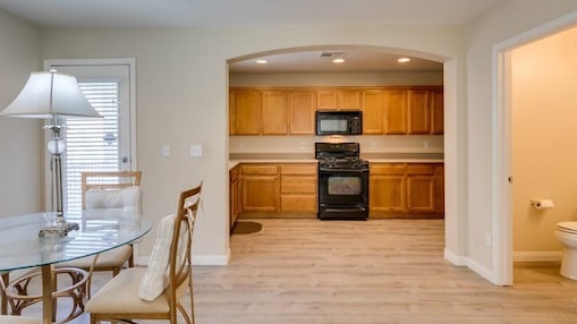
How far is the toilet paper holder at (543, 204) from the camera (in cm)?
319.9
